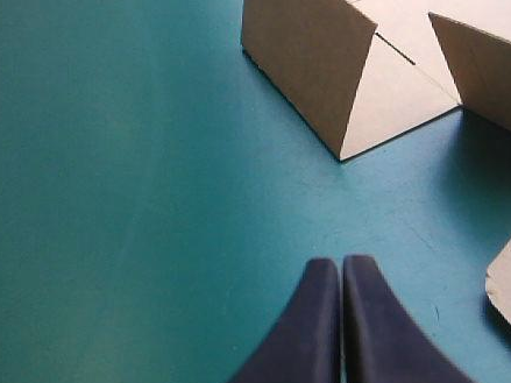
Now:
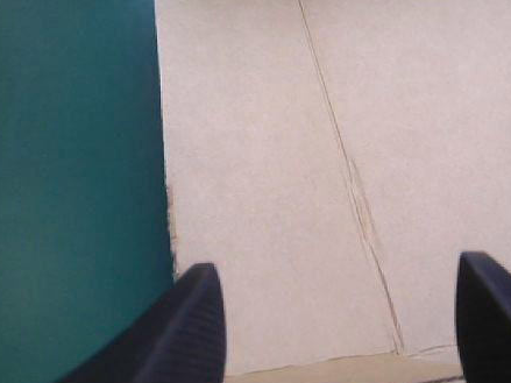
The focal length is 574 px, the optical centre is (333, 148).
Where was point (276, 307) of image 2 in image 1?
hidden
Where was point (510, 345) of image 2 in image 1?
on the gripper
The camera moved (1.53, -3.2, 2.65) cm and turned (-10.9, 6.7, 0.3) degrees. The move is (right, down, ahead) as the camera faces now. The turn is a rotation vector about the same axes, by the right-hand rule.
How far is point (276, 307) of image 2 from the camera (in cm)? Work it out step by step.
In image 1: hidden, so can't triangulate
Estimated depth ≈ 27.1 cm
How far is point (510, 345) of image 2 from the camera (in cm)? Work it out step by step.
In image 1: it moves with the camera, so can't triangulate
Estimated depth ≈ 8.9 cm
